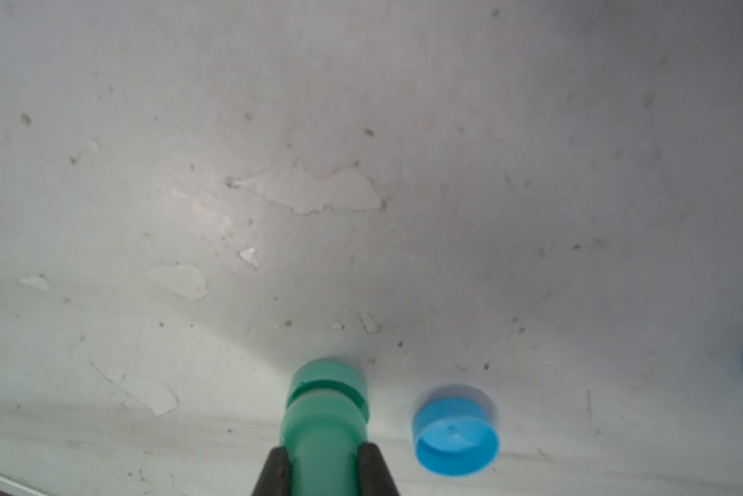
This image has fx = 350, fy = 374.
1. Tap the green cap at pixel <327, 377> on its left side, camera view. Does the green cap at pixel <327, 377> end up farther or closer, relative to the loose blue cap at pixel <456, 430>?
closer
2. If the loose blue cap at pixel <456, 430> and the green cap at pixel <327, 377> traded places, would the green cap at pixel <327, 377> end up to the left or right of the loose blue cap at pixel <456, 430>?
right
